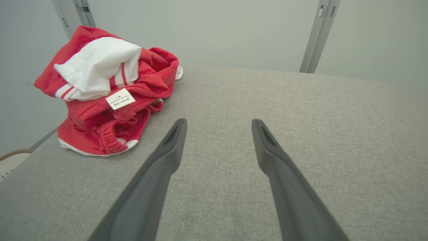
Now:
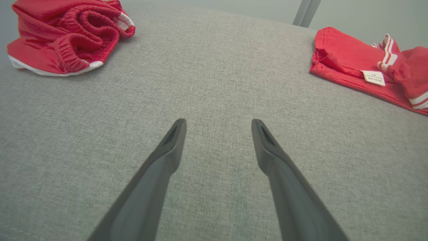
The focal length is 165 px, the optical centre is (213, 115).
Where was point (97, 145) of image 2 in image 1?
hidden
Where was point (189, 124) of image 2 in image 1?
[219, 203]
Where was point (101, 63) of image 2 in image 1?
[137, 141]
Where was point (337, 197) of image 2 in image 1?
out of view
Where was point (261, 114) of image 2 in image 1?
hidden
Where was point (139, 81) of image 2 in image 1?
hidden
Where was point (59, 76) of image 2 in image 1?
[100, 156]
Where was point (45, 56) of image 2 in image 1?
[90, 139]
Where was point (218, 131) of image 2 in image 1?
[247, 210]
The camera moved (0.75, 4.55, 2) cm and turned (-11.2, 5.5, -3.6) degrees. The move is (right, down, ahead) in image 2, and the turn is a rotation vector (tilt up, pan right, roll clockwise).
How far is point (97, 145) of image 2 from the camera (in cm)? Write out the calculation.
Same point in image 1: hidden, so can't triangulate
Depth by eye: about 13.6 cm
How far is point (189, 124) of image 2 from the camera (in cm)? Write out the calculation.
Same point in image 1: (219, 203)
Lens distortion: small
Corrected for the turn = (219, 203) rotated by (11.2, -5.5, 3.6) degrees = (199, 165)
Disparity in y = 165 - 124 = 41 px
Pixels from centre = 165 - 115 = 50 px
Depth = (focal length * move down - pixels from centre * move ahead) / disparity = (165 * 4.55 - 50 * 2) / 41 = (750.75 - 100) / 41 = 650.75 / 41 = 15.9 cm
